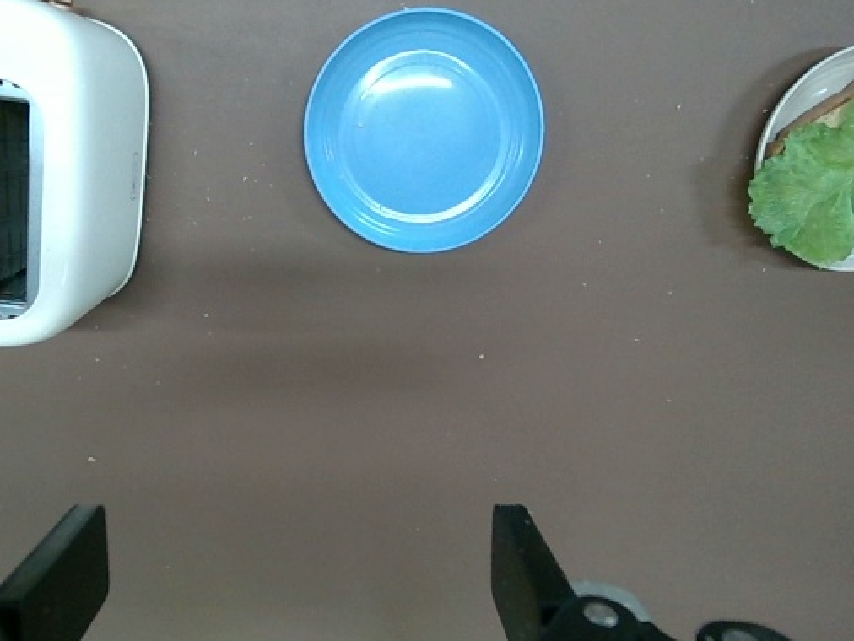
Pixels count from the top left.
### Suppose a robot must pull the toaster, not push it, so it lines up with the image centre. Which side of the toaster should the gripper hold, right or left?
right

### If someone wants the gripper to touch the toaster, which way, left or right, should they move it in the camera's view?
left

